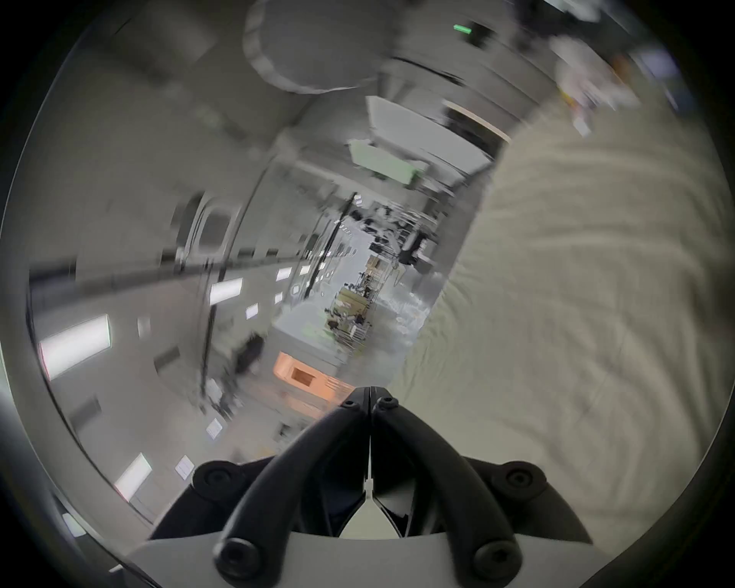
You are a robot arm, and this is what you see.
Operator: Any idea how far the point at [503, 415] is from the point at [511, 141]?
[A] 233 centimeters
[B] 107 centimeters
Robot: B
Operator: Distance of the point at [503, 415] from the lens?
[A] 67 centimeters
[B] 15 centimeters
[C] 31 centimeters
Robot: C
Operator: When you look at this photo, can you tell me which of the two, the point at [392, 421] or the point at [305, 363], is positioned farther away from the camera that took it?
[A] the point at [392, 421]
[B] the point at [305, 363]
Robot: B
